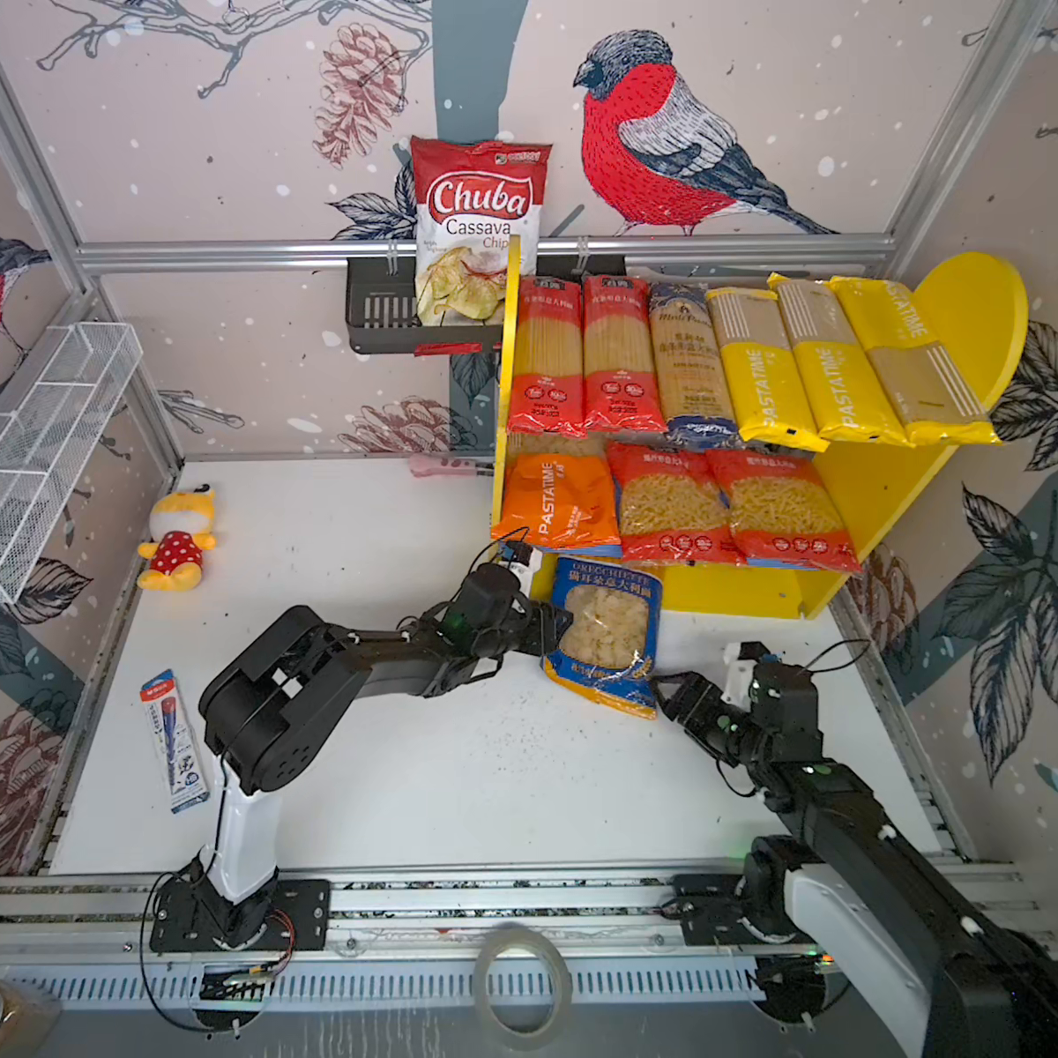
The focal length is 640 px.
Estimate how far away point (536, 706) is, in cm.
91.6
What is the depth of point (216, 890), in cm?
63.0
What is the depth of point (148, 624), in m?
1.010
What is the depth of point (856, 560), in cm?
87.1
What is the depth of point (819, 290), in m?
0.835
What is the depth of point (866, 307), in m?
0.802
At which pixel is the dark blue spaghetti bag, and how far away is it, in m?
(696, 396), 0.690 m
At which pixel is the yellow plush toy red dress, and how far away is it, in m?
(181, 522), 1.062 m
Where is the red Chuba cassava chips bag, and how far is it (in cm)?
(458, 277), 88.7 cm
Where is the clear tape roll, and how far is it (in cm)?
(507, 936), 73.0 cm
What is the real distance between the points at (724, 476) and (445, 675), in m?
0.526
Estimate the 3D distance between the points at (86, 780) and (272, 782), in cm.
51.1
